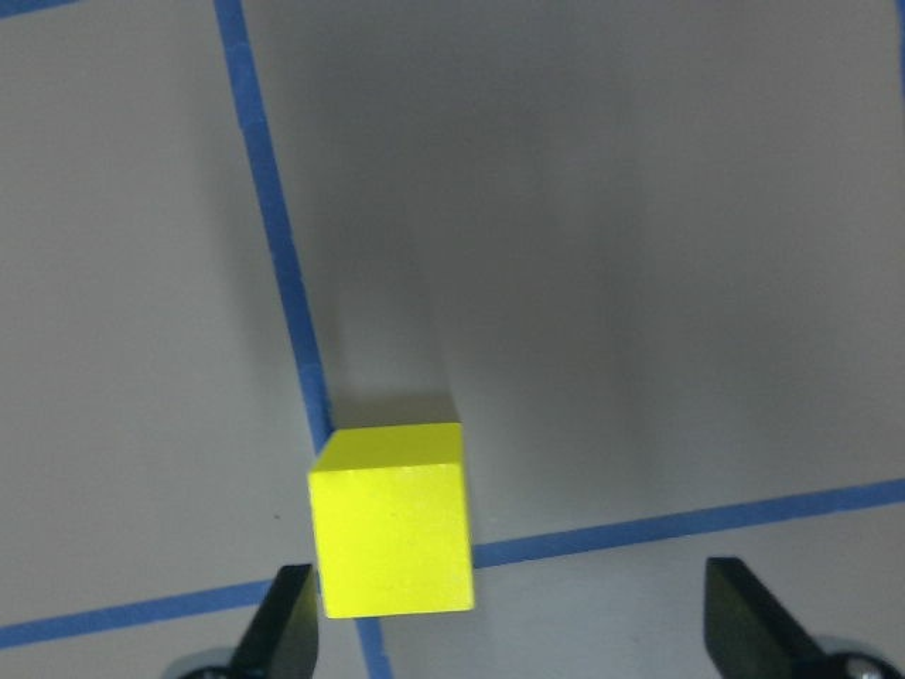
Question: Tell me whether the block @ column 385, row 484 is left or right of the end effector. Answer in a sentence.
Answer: To reach the block @ column 385, row 484, the hand has to go left.

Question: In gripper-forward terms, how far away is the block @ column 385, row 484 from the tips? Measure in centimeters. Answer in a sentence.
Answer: The axial distance from the jaws to the block @ column 385, row 484 is 5.1 cm.

